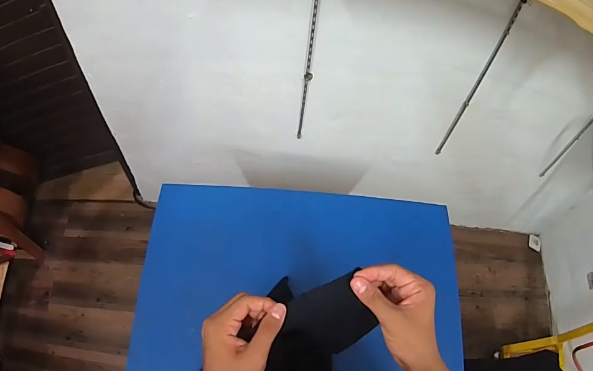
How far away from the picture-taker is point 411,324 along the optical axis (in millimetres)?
396

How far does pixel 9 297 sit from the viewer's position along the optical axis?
1.45 meters

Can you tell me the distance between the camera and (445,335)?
28.98 inches

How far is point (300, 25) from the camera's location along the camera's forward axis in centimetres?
92.9

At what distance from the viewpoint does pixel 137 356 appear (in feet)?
2.14

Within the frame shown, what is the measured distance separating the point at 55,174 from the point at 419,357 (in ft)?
6.46

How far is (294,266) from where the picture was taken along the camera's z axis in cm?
77.1

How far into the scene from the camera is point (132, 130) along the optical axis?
131.0cm

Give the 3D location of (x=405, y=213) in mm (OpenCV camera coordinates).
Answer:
(265, 60, 901)

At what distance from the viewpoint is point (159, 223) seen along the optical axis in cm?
78.1

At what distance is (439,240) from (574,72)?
72.9 centimetres

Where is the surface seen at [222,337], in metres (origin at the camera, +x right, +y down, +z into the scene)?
(-0.080, 0.163, 0.385)

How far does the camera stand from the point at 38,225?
5.320ft

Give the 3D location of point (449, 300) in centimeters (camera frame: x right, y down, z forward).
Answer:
(34.2, 24.0, 77.2)
